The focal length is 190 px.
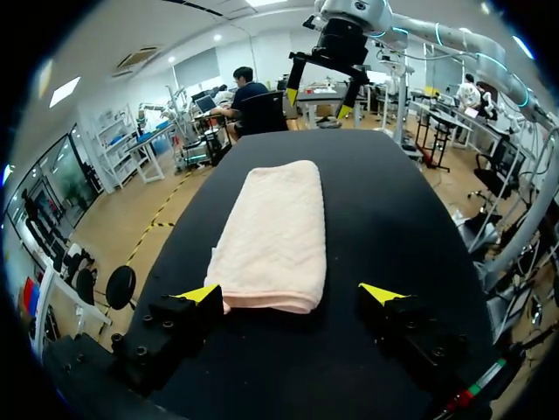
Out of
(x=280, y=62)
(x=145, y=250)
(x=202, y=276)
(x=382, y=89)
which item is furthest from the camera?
(x=280, y=62)

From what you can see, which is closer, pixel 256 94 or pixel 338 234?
pixel 338 234

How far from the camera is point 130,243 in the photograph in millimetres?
1440

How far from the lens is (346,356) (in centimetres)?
17.9

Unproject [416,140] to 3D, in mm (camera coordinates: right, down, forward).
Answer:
(1863, -1111, 2032)

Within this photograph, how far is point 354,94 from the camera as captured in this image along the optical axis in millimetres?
255

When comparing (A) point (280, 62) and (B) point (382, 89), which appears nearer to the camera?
(B) point (382, 89)

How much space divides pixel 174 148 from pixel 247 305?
386.1cm

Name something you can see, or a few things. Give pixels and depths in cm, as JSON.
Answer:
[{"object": "towel", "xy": [274, 232], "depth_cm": 31.2}]

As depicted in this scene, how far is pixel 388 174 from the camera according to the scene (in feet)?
1.49

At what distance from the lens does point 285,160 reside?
1.840 feet

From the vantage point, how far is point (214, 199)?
0.46 m

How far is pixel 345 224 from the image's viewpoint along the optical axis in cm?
34.5

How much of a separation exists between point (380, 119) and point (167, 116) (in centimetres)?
386.7

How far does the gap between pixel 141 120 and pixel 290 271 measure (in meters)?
2.77

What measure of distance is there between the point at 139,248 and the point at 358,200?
1.94 meters

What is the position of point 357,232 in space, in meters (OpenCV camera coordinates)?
(0.131, 0.028, 0.327)

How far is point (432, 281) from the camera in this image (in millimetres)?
228
